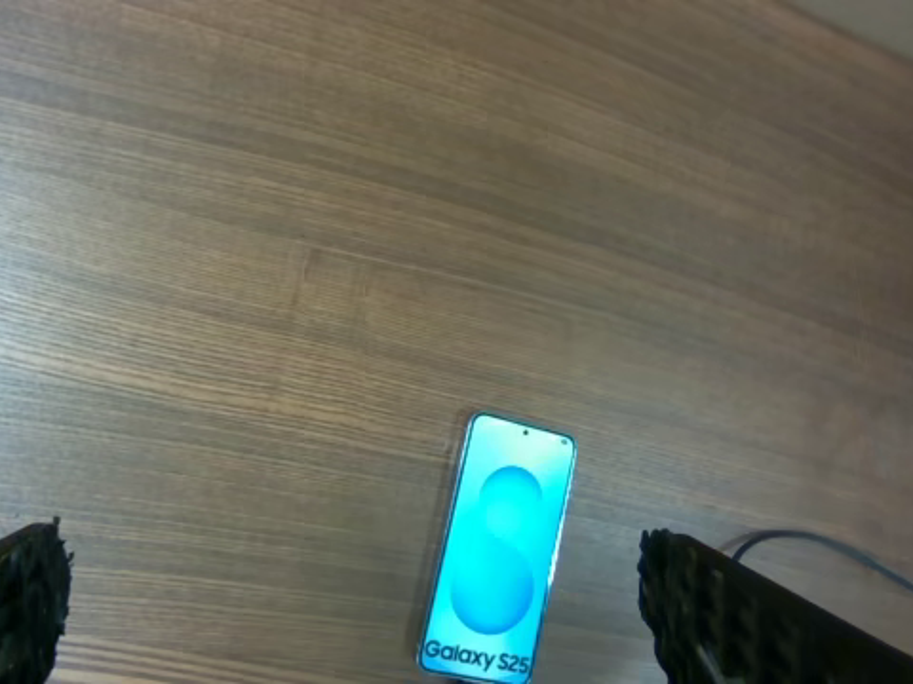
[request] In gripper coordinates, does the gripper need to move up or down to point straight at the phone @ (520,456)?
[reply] down
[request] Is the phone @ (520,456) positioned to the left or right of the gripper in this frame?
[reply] right
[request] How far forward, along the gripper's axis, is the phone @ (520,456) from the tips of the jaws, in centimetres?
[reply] about 22.4 centimetres
